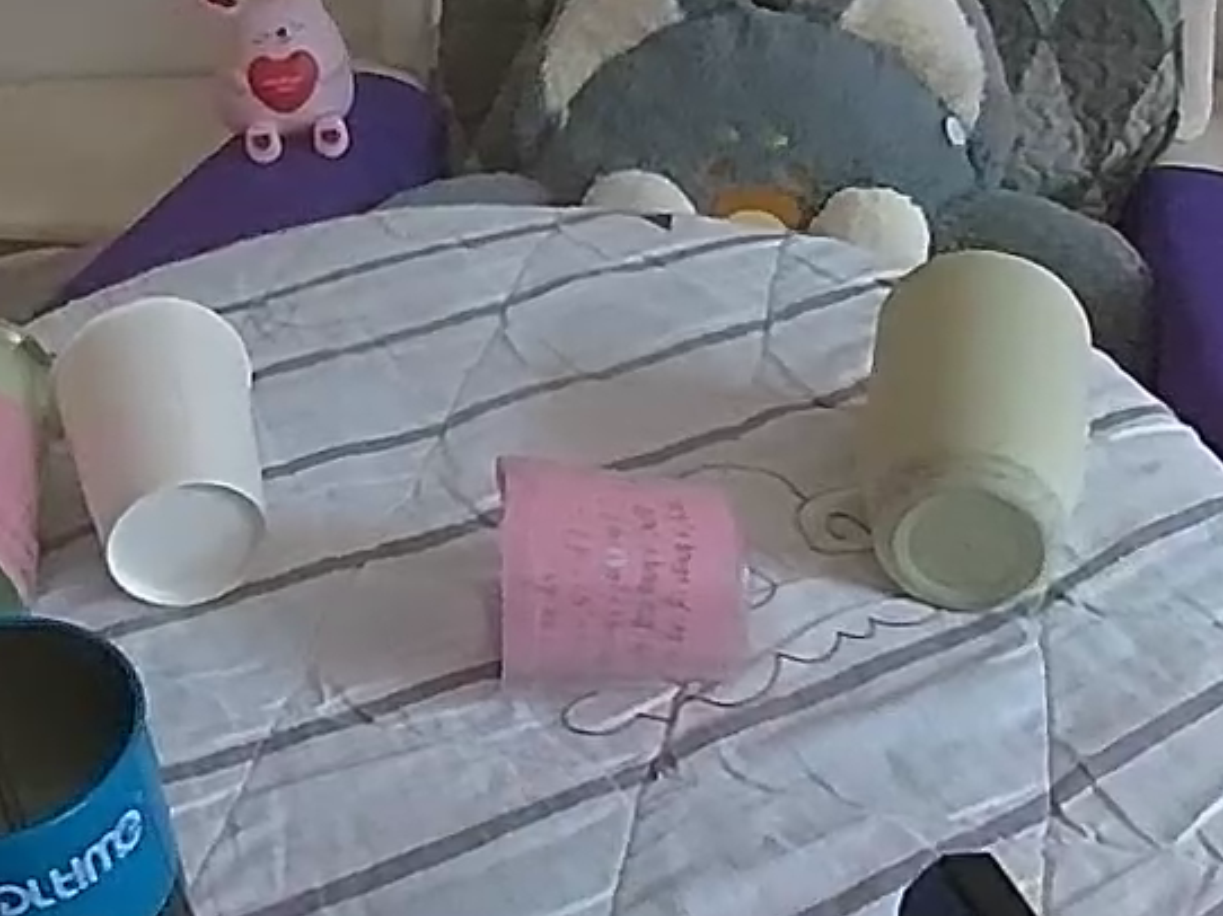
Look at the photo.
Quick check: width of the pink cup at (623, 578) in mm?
63 millimeters

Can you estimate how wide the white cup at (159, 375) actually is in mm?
58 millimeters

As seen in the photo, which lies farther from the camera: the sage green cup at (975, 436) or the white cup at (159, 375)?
the white cup

